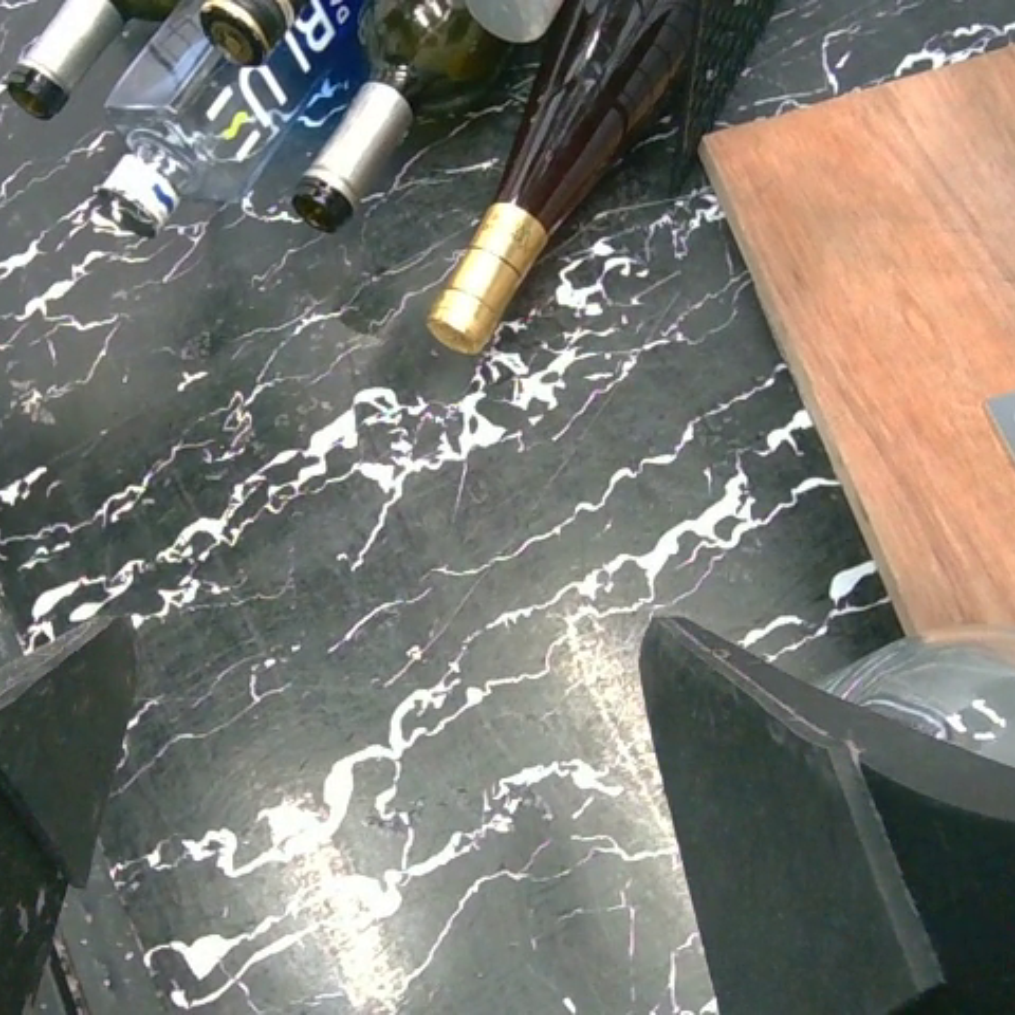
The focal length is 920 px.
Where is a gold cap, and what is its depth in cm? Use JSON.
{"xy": [506, 248], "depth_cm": 40.2}
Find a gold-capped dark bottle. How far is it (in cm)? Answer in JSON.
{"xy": [593, 121], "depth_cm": 41.2}
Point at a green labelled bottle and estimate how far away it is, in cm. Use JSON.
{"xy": [432, 51], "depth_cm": 43.2}
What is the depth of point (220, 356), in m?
0.471
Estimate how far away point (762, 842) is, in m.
0.101
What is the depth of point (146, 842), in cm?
40.1
